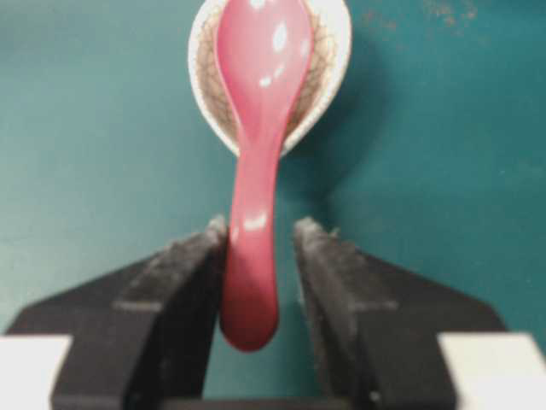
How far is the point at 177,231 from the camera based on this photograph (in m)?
0.216

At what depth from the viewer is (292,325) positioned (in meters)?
0.192

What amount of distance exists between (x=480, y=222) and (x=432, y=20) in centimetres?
10.1

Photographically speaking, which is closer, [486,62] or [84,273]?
[84,273]

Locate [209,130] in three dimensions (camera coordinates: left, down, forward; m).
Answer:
(0.026, -0.035, 0.237)

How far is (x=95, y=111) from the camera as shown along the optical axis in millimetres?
250

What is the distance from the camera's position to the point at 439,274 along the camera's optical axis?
0.194 m

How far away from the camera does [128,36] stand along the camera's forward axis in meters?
0.269

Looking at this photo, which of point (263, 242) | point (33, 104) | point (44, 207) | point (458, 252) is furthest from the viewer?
point (33, 104)

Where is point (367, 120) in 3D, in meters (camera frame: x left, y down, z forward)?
(-0.040, -0.038, 0.228)

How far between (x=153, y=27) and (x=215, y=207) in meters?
0.108

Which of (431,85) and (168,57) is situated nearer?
(431,85)

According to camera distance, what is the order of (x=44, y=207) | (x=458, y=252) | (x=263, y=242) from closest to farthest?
(x=263, y=242) → (x=458, y=252) → (x=44, y=207)

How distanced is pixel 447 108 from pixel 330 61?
0.052 meters

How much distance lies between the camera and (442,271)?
0.639ft

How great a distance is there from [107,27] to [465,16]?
169 millimetres

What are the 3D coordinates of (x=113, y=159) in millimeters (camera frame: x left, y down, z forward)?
(66, -23, 236)

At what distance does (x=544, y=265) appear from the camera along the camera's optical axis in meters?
0.191

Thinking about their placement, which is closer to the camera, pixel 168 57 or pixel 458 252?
pixel 458 252

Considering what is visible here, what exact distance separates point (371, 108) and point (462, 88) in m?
0.038

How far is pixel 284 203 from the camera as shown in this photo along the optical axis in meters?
0.215

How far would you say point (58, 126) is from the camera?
0.813 feet

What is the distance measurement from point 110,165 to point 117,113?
0.028 metres
